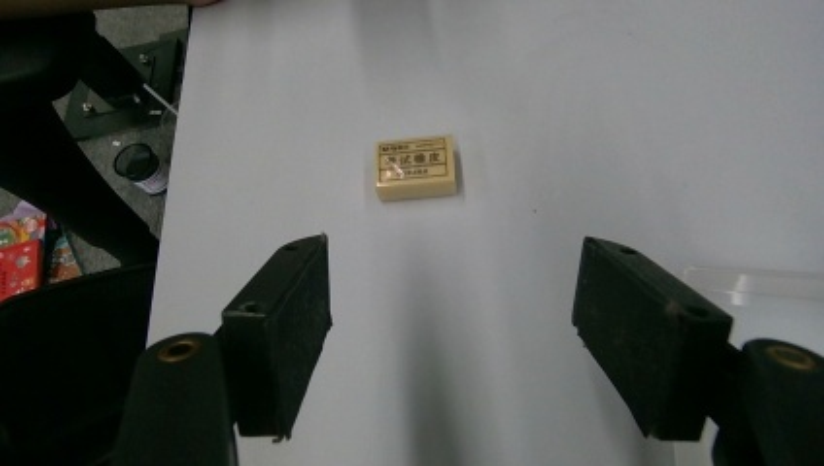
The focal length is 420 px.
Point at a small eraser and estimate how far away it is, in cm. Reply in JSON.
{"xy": [412, 160], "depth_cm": 17.1}
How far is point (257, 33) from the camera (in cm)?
23.1
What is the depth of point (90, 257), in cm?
100.9
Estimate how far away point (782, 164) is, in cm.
16.4
